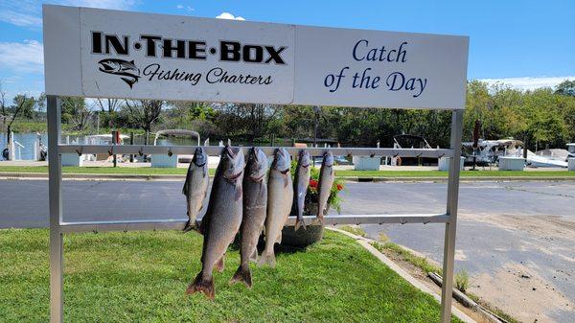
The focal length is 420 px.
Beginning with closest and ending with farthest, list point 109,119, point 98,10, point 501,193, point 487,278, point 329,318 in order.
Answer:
1. point 98,10
2. point 329,318
3. point 487,278
4. point 501,193
5. point 109,119

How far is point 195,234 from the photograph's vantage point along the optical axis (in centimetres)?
710

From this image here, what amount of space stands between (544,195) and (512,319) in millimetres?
13889

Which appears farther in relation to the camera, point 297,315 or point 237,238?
point 237,238

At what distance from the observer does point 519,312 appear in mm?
4926

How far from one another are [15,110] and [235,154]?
208 feet

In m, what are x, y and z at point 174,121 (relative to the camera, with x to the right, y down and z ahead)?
(-15.09, -5.39, 56.09)

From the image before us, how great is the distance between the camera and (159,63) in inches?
113

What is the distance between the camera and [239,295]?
462cm

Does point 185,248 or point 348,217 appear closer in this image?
point 348,217

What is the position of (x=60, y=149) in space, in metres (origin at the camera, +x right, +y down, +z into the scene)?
(-1.55, -0.09, 2.87)

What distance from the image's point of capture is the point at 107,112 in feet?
193

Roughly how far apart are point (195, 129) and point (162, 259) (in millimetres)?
49930

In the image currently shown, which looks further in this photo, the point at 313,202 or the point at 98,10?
the point at 313,202

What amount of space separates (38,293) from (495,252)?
7196mm

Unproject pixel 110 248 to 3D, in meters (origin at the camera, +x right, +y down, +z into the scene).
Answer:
(-2.57, 1.27, 6.09)

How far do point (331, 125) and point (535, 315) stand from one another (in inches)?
1709

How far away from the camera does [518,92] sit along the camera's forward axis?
5347 cm

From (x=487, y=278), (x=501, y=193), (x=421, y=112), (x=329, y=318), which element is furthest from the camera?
(x=421, y=112)

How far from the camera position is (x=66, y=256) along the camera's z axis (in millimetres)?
5652

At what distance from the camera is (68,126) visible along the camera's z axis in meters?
66.4

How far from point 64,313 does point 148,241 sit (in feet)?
8.41

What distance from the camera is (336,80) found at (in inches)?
125
